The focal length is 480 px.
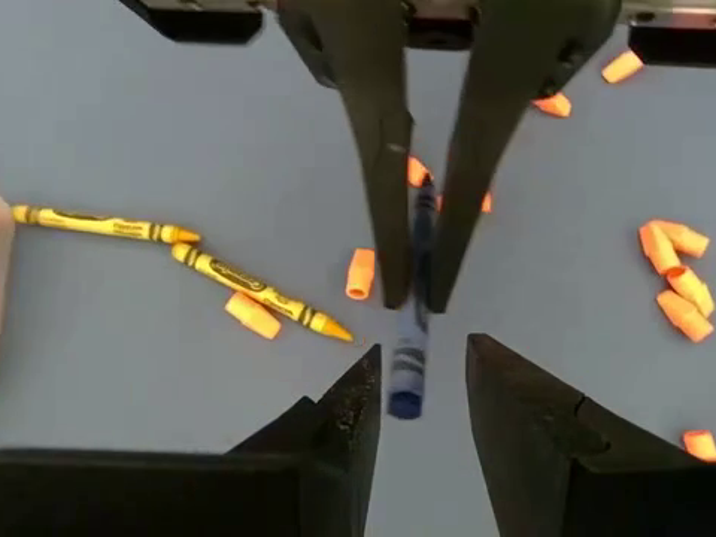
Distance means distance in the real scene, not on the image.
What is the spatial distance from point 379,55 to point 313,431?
88mm

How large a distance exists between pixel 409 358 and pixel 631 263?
0.547 ft

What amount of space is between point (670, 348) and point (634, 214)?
67 millimetres

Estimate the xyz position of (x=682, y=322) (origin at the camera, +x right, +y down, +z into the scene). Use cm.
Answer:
(14.7, 2.5, 21.5)

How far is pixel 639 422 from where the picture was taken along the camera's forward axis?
20.8 centimetres

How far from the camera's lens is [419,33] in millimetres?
132

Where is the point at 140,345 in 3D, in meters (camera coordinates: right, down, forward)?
(-0.098, 0.035, 0.219)

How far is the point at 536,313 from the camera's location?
0.730 feet

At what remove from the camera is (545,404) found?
0.071 m

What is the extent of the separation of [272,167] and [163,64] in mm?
89

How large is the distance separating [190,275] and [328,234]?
6.8 centimetres

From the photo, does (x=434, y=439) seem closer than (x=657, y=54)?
No

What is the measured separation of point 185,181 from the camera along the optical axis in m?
0.243

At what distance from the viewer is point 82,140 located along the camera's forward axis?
0.251 meters

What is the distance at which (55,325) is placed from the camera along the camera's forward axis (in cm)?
22.2

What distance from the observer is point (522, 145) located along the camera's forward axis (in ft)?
0.817

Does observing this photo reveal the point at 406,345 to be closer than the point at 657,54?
Yes

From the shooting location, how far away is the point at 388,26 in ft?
0.355

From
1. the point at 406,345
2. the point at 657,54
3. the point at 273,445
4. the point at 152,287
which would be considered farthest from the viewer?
the point at 152,287

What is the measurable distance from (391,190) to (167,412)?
0.151 meters

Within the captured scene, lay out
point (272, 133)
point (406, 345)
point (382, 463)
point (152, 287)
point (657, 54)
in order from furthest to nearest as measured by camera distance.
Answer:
point (272, 133) → point (152, 287) → point (382, 463) → point (657, 54) → point (406, 345)

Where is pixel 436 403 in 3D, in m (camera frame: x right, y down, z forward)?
(0.034, 0.059, 0.211)

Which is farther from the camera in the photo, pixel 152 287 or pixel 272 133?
pixel 272 133
